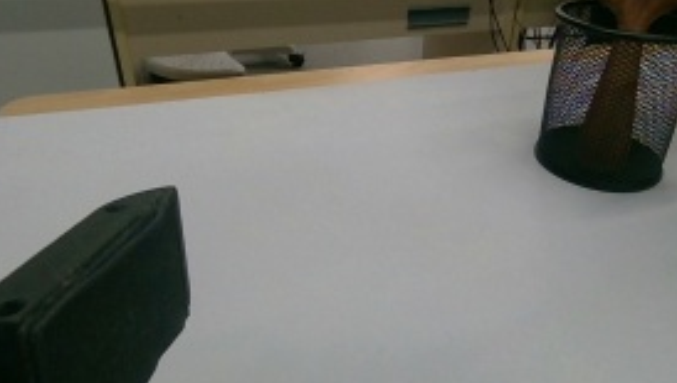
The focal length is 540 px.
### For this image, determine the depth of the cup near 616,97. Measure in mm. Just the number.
290

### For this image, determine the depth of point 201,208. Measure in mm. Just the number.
300

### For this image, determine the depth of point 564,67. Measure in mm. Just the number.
309

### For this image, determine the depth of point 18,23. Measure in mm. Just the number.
1233

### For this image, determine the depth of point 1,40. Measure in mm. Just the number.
1237

